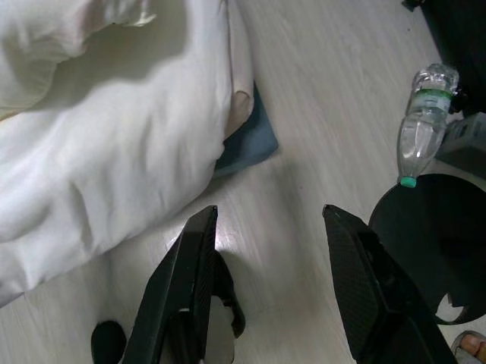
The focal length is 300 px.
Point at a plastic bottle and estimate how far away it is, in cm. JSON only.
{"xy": [422, 129], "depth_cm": 58.5}
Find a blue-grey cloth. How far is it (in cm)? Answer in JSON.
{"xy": [254, 142], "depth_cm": 44.2}
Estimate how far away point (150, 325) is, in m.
0.064
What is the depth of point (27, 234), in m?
0.220
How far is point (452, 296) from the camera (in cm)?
59.4
